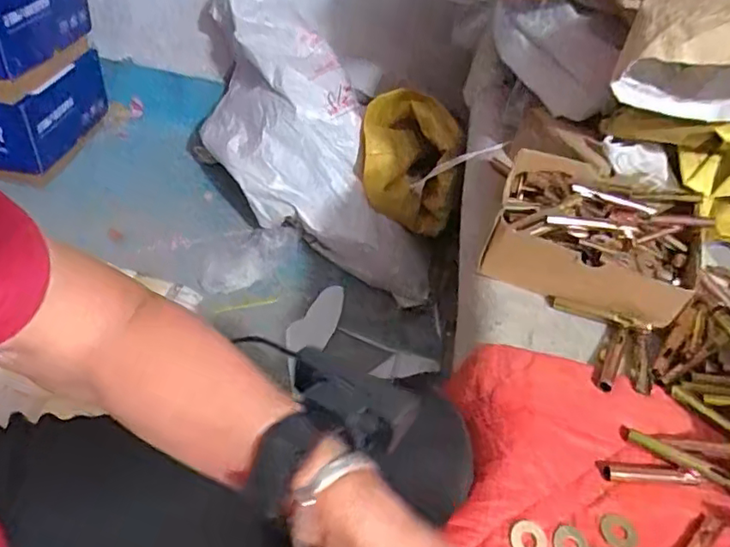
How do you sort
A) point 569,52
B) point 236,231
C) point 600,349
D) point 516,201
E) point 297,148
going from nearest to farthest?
point 600,349, point 516,201, point 569,52, point 297,148, point 236,231

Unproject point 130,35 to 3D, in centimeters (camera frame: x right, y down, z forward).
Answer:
(-53.9, -54.7, 130.0)

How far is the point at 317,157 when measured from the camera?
1065 mm

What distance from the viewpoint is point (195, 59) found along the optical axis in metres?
1.312

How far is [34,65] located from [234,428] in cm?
106.1

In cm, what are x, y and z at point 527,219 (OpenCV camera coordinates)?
(16.5, -5.5, 59.3)

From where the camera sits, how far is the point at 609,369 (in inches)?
20.39

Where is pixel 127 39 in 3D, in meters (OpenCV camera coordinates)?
(-0.550, -0.542, 1.307)

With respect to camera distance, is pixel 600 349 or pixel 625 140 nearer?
pixel 600 349

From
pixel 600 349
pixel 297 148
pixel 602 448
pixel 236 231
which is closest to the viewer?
pixel 602 448

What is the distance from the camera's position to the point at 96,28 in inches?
51.46

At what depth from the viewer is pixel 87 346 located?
30.1 centimetres

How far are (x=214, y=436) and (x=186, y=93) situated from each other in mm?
1208

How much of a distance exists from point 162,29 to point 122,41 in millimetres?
114

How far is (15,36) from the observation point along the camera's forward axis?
3.247ft

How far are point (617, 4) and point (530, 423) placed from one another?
1.952ft

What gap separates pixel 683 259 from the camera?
568mm

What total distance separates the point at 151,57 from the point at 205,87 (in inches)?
6.19

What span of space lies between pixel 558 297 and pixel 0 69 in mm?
1009

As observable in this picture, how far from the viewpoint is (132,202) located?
1.353 m

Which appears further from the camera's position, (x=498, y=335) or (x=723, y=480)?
(x=498, y=335)

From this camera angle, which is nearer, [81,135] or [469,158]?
[469,158]

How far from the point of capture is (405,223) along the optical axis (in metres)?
1.064
